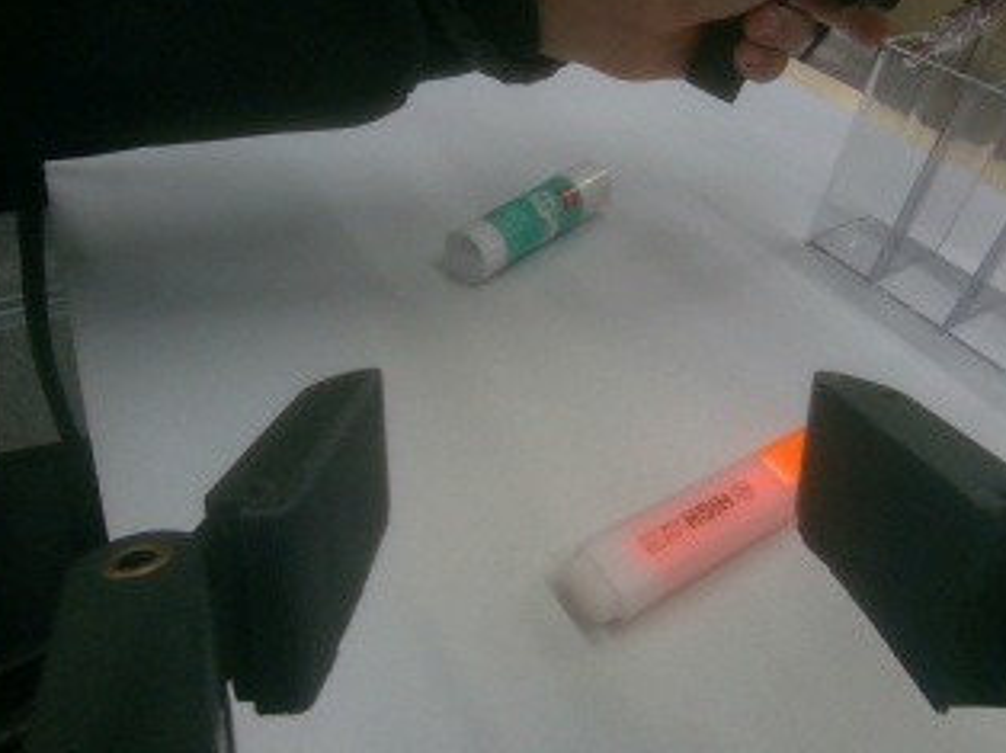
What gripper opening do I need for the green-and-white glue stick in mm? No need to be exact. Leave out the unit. 25
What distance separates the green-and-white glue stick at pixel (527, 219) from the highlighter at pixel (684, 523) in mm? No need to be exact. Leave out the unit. 164
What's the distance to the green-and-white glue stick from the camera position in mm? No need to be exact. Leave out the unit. 317
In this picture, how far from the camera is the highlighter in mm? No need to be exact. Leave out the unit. 211
